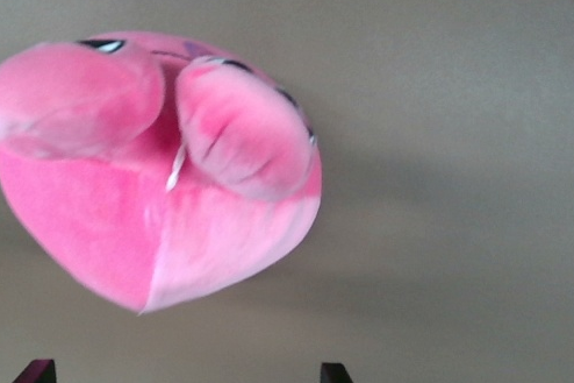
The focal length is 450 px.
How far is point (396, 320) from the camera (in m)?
0.365
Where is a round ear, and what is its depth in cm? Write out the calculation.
Pixel: (61, 100)
Endpoints: (65, 43), (80, 156)
Apparent size = √((80 − 65)² + (156 − 43)²) = 114 px
True size ≈ 3.4 cm
Distance from the camera = focal length × true size ÷ apparent size = 450 × 3.4 ÷ 114 = 13.4 cm
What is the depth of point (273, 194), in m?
0.150
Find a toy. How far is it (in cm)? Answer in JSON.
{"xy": [158, 164], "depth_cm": 17.6}
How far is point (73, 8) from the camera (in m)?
0.300
